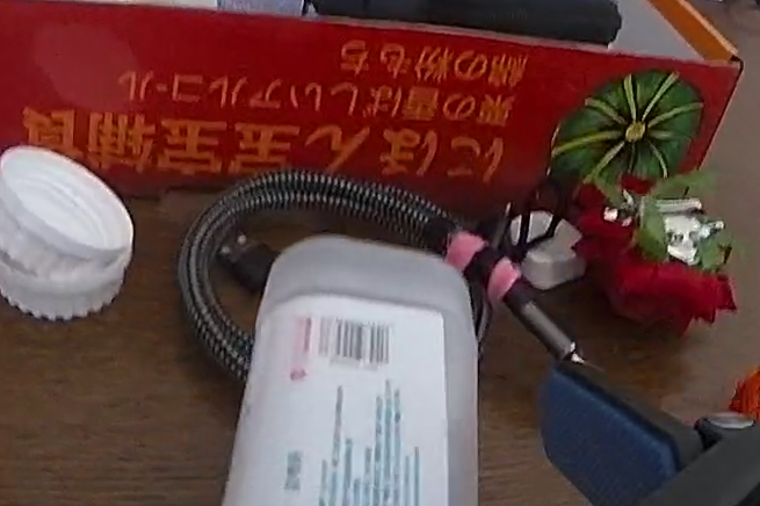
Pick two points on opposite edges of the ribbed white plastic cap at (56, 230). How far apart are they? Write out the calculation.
True span: about 4.4 cm
Edges: (29, 316), (79, 164)
Span in the image = sqrt((79 - 29)^2 + (316 - 164)^2) = 160 px
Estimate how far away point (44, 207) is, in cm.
21.7
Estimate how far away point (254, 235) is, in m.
0.267
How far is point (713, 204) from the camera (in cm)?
32.4
